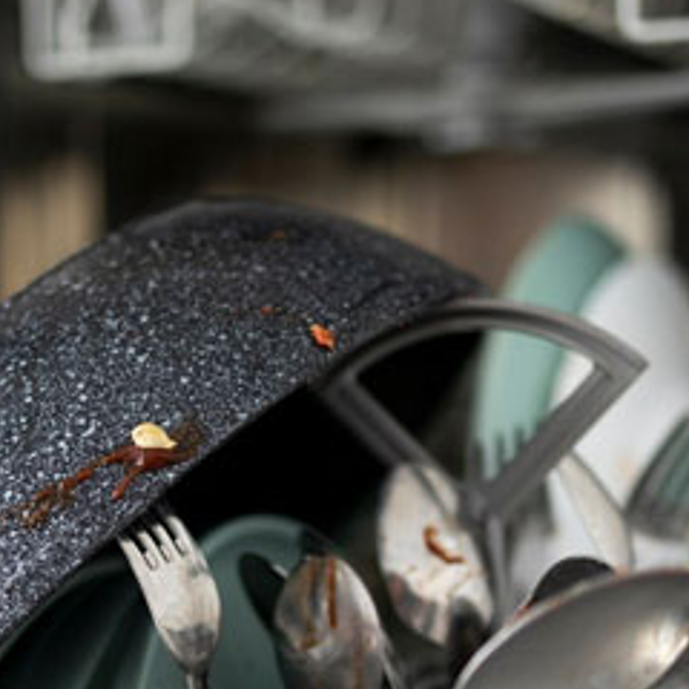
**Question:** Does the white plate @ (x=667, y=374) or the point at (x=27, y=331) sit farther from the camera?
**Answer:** The white plate @ (x=667, y=374).

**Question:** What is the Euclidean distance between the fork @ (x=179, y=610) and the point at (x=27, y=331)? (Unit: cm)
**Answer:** Roughly 10.2 centimetres.

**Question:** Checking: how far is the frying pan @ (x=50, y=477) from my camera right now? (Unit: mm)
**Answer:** Roughly 751 millimetres.

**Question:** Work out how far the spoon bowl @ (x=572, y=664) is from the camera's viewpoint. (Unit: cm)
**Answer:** Roughly 71.8 centimetres.

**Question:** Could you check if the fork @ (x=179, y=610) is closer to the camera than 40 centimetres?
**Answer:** No.

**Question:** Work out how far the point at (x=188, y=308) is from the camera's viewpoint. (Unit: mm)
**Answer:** Roughly 781 millimetres.

